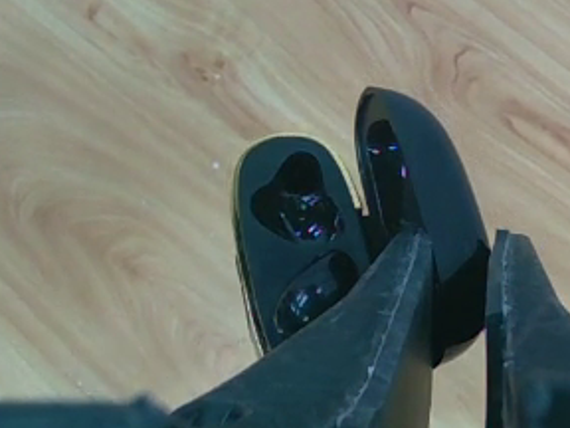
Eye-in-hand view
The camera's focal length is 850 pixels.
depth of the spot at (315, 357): 9.2 centimeters
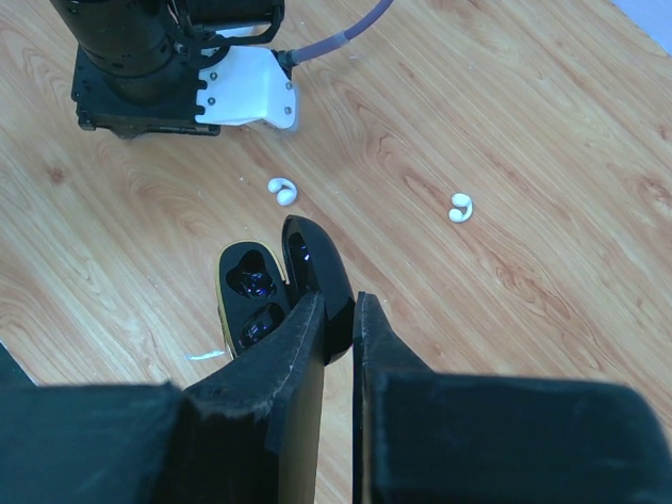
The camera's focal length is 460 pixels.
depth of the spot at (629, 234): 44.9 centimeters
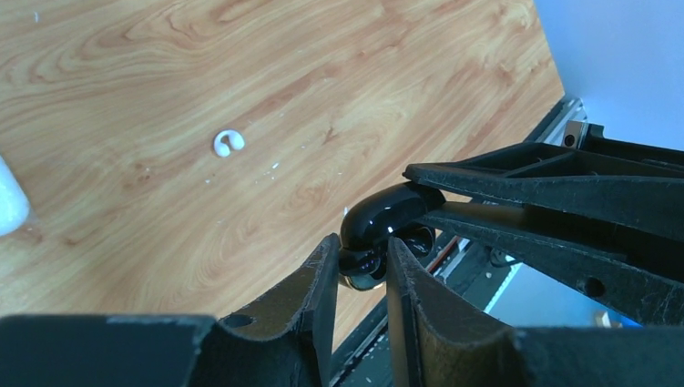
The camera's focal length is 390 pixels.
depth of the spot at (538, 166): 16.9 centimeters
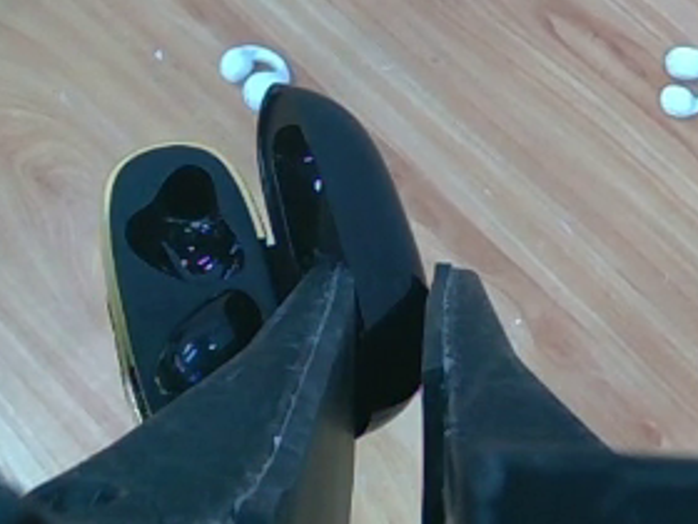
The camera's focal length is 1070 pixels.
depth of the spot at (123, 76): 42.1 centimeters
